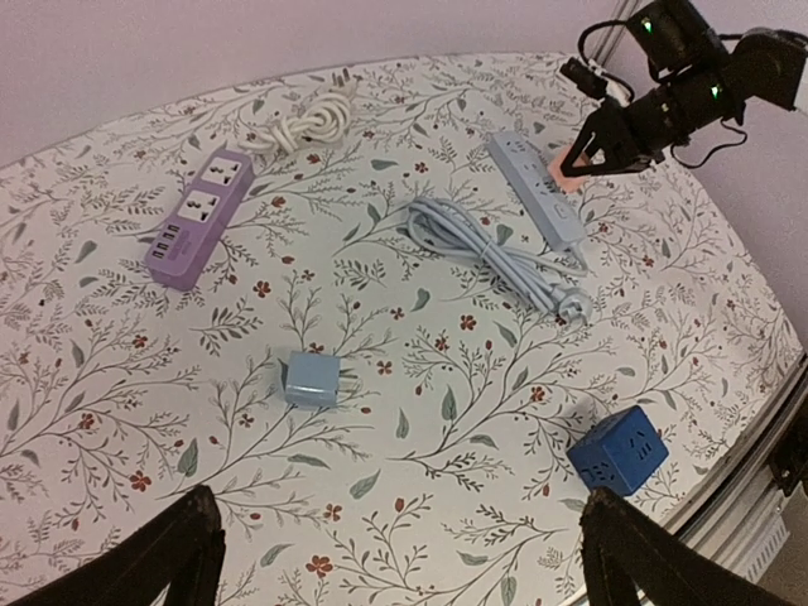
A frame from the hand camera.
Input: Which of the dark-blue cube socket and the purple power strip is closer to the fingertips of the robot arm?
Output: dark-blue cube socket
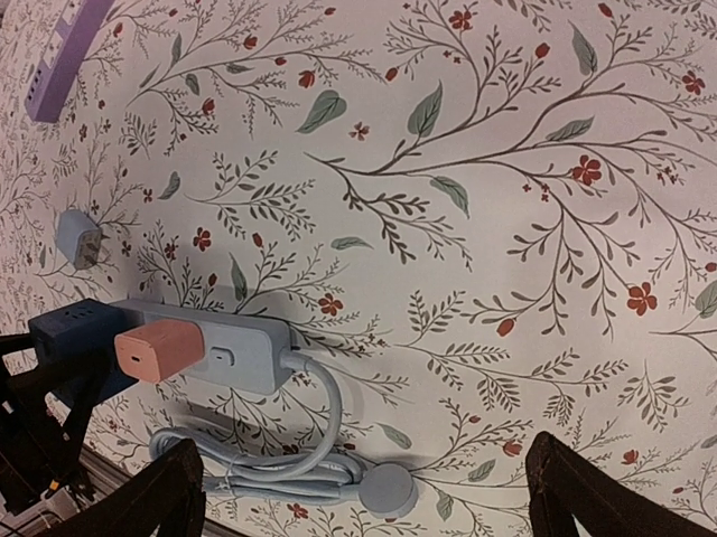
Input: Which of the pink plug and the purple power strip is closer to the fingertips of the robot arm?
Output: pink plug
